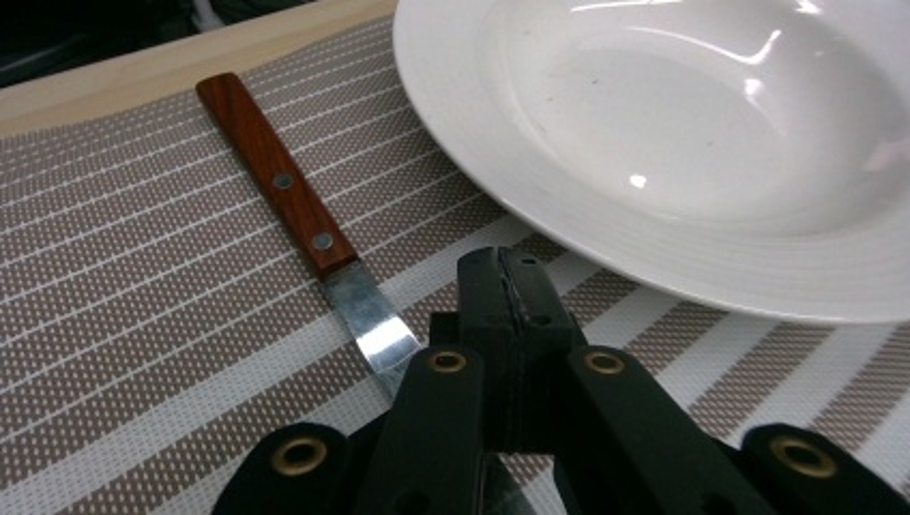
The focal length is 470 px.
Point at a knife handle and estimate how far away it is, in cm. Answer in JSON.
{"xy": [226, 97], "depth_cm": 16.5}
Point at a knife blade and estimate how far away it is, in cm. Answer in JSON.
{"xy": [383, 337], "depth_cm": 12.7}
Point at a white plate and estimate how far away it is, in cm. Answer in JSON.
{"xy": [683, 129], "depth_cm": 17.6}
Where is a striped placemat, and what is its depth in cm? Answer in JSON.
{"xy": [179, 348], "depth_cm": 12.4}
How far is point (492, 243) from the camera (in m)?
0.150
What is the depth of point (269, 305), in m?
0.133
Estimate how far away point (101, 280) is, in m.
0.133
